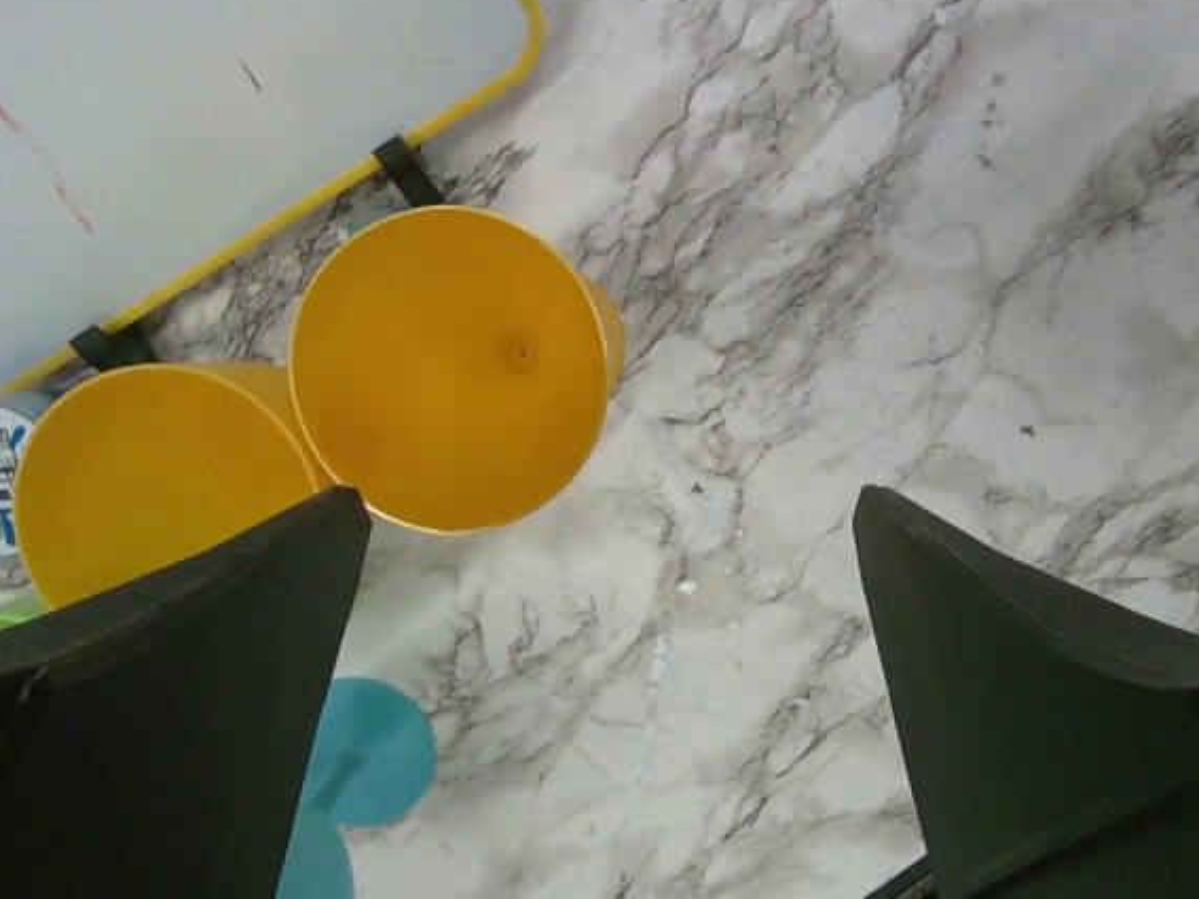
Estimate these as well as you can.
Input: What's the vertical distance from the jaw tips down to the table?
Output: The drop is 23.0 centimeters.
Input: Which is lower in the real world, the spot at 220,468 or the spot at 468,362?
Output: It's the spot at 468,362.
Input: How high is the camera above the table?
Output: The camera is at 37.6 centimeters.
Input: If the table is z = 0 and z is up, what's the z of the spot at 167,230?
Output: Its height is 4.7 centimeters.
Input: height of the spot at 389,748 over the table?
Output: It's 0.0 centimeters up.
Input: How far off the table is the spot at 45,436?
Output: Its height is 16.4 centimeters.
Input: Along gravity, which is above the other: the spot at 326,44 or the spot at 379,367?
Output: It's the spot at 379,367.
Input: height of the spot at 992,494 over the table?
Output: Its height is 0.0 centimeters.
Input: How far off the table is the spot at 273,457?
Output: It's 7.7 centimeters up.
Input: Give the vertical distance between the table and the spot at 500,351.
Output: Its height is 5.5 centimeters.
